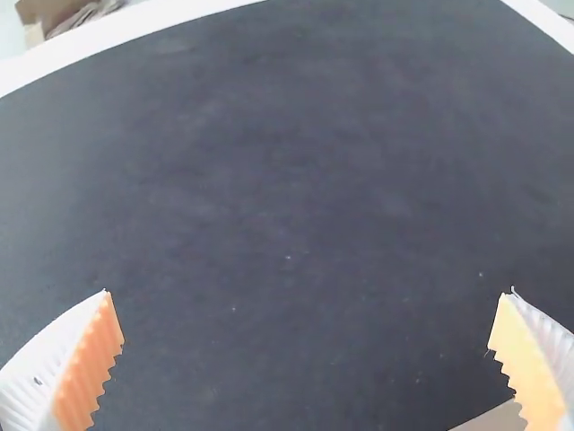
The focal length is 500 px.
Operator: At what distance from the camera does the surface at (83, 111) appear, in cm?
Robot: Close to 53.1 centimetres.
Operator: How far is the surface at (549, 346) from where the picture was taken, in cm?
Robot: It's 10.1 centimetres away.
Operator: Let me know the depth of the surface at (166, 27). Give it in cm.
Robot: Looks like 64.8 centimetres.
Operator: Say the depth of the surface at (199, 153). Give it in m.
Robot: The surface at (199, 153) sits about 0.470 metres away.
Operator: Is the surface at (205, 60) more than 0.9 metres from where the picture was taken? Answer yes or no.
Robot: no
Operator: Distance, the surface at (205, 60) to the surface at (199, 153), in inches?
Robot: Straight line: 6.9 inches.
